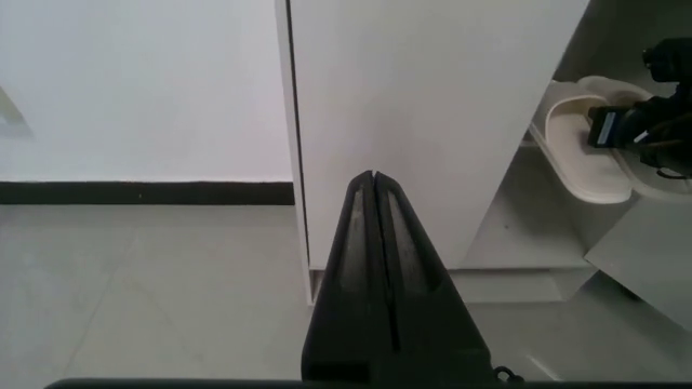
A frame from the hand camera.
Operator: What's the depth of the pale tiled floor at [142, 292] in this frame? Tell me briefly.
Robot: About 0.53m from the camera.
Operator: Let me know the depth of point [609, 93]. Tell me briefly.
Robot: About 0.34m.
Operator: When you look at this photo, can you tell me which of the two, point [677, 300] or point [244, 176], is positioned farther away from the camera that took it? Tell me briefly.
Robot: Point [244, 176] is further away.
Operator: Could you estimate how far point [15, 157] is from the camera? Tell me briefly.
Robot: It's roughly 0.56m from the lens.
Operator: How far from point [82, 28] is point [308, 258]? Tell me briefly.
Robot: The distance is about 0.40m.
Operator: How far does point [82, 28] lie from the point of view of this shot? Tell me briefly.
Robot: Somewhere near 0.43m.
